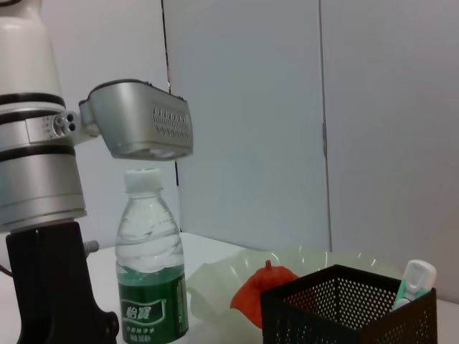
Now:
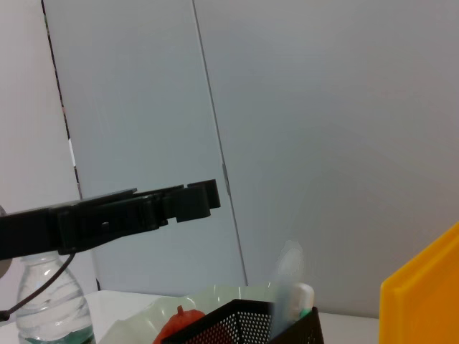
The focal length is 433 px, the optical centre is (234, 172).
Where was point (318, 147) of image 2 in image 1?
[438, 114]
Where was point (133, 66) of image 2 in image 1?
[241, 11]
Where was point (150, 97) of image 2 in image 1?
[254, 45]
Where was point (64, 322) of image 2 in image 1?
[160, 256]
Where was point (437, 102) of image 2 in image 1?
out of view
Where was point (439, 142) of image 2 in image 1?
out of view
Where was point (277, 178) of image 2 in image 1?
[382, 143]
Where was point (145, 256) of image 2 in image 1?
[229, 206]
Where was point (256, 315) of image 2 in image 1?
[359, 285]
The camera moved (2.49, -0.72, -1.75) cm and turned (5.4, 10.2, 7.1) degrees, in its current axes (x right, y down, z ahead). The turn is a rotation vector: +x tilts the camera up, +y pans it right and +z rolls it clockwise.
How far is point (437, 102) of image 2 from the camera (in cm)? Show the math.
In image 1: out of view, so can't triangulate
Depth ≈ 44.6 cm
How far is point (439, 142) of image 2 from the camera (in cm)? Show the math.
In image 1: out of view, so can't triangulate
Depth ≈ 45.0 cm
